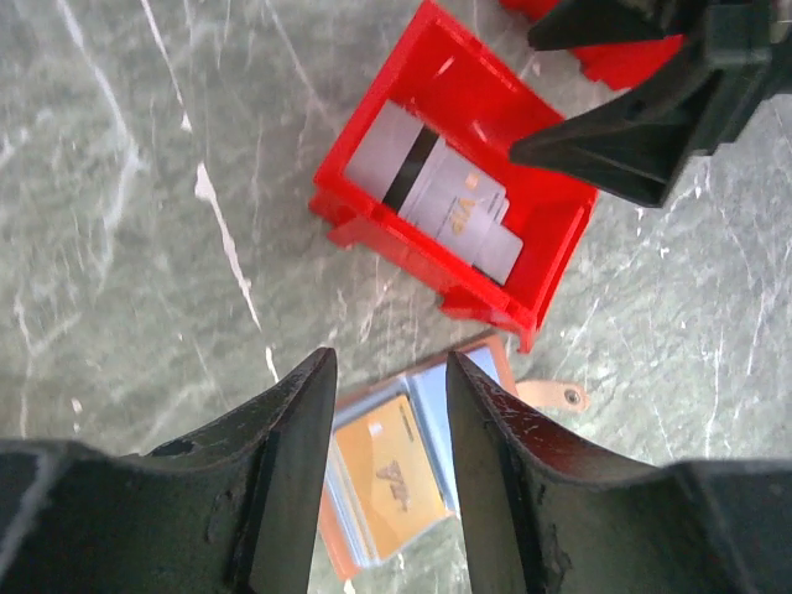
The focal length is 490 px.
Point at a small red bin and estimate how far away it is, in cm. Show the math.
Location: (441, 74)
Edges: (413, 275), (529, 90)
Apparent size = √((529 - 413)² + (275 - 90)²) = 218 px
Actual size ≈ 12.6 cm
Distance = focal length · actual size / apparent size = 490 · 12.6 / 218 = 28.3 cm
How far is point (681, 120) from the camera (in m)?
0.180
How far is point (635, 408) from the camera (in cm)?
39.7
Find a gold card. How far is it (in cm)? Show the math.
Location: (384, 452)
Edges: (369, 412), (414, 536)
Apparent size = √((414 - 369)² + (536 - 412)²) = 132 px
Actual size ≈ 8.4 cm
Distance = focal length · actual size / apparent size = 490 · 8.4 / 132 = 31.2 cm
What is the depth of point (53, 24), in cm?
25.3
